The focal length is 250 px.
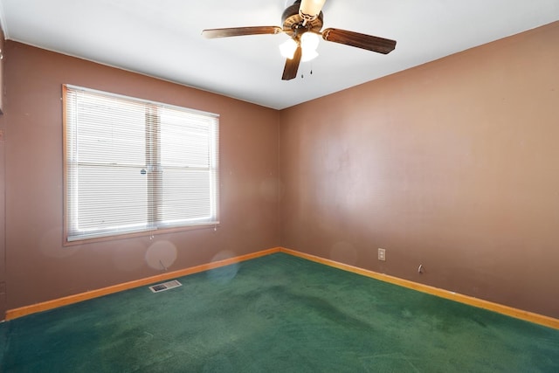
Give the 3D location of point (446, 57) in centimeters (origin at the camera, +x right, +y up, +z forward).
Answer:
(181, 140, 275)

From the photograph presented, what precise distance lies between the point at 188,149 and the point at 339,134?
2208mm

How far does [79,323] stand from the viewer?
2.26 m

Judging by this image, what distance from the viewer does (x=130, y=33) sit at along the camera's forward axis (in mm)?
2332

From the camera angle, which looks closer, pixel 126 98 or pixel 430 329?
pixel 430 329

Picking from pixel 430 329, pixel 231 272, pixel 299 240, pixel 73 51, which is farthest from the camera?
pixel 299 240

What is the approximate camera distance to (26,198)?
8.05 ft

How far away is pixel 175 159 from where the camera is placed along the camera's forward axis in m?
3.45

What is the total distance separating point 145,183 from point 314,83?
258cm

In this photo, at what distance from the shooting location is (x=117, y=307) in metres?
2.55

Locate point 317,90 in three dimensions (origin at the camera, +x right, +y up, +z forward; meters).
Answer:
(0.56, 1.42, 3.75)

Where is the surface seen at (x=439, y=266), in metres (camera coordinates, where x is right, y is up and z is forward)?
(1.78, -0.89, 2.81)

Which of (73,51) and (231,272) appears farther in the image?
(231,272)

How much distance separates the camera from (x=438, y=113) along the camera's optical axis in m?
2.82

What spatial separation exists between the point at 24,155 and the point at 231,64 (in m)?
2.26

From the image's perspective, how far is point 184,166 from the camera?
355 cm

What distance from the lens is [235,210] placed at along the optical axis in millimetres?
4102

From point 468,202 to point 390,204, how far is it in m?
0.81

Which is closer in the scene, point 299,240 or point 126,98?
point 126,98

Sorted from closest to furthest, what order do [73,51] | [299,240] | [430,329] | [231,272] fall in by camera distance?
[430,329], [73,51], [231,272], [299,240]

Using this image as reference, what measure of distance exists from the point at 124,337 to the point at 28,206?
1.62 m

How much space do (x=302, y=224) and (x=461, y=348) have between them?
2686mm

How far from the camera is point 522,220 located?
2.32 metres
